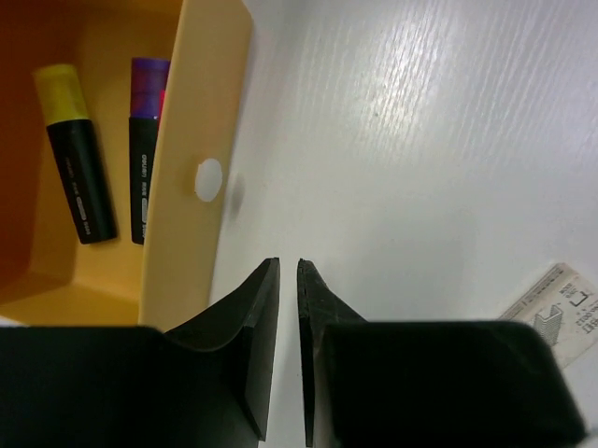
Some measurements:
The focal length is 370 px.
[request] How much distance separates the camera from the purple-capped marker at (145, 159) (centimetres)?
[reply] 21.5 centimetres
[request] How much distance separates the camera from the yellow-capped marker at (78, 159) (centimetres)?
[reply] 22.4 centimetres
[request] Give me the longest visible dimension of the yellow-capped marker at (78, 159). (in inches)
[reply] 4.4 inches
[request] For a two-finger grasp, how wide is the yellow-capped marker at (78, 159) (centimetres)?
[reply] 2.8 centimetres
